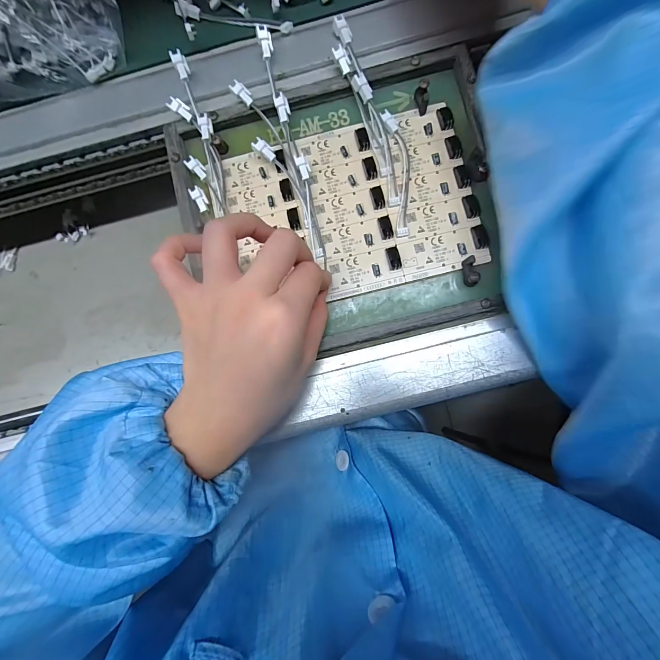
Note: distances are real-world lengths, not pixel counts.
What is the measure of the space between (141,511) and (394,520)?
20.3 centimetres

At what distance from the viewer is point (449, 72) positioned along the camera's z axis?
25.5 cm

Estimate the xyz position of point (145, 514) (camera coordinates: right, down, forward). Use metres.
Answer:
(-0.087, 0.087, 0.155)

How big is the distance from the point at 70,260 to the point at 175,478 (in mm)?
343

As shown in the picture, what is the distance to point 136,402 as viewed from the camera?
187 millimetres

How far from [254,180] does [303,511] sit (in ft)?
1.013

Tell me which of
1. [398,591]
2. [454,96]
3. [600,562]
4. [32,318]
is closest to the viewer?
[600,562]

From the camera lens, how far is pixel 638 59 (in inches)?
5.99

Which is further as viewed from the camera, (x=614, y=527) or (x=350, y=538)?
(x=350, y=538)

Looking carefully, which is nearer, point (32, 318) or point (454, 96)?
point (454, 96)

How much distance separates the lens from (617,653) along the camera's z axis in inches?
5.86

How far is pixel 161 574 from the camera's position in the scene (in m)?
0.224

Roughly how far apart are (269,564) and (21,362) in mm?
356

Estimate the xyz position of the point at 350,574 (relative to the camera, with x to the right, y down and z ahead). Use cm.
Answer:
(1.6, 18.1, 24.4)

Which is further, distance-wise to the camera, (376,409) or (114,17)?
(114,17)

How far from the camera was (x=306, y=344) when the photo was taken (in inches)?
7.90

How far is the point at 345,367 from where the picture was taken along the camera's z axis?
0.780 feet

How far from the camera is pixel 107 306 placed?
387 mm

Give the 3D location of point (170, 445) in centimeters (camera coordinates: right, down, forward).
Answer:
(-8.7, 6.3, 18.0)

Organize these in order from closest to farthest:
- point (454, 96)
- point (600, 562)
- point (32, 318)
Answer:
point (600, 562) < point (454, 96) < point (32, 318)

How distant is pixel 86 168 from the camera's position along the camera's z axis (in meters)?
0.284

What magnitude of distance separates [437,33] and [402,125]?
0.080 metres

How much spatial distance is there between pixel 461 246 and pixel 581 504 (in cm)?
18.4
